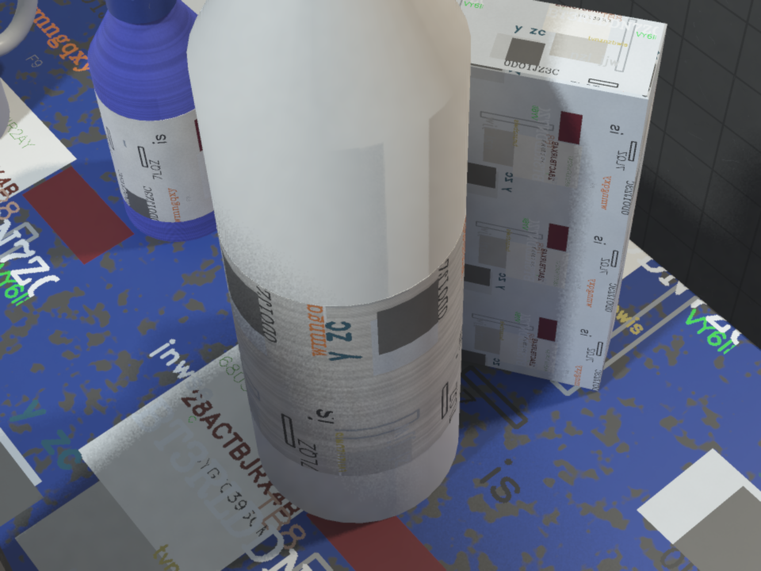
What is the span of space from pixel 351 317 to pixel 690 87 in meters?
0.57

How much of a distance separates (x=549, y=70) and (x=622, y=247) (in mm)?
90

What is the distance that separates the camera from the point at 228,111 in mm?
436

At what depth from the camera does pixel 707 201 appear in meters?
1.06

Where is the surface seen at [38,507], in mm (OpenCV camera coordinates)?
(-145, 94, 625)

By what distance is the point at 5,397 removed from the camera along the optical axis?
658mm

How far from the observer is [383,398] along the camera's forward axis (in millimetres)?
543

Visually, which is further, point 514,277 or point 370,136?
point 514,277

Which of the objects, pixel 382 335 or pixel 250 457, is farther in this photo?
pixel 250 457

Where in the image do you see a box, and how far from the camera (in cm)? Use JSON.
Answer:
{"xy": [552, 181], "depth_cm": 55.0}

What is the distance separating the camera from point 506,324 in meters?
0.63

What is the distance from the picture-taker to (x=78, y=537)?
61.6cm

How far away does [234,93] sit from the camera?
0.43 m

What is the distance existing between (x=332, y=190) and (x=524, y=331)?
0.21m

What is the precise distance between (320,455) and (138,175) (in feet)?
0.58

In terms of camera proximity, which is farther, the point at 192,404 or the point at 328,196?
the point at 192,404

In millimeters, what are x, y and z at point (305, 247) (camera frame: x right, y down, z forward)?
(-24, -12, 469)

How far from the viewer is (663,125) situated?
1052mm
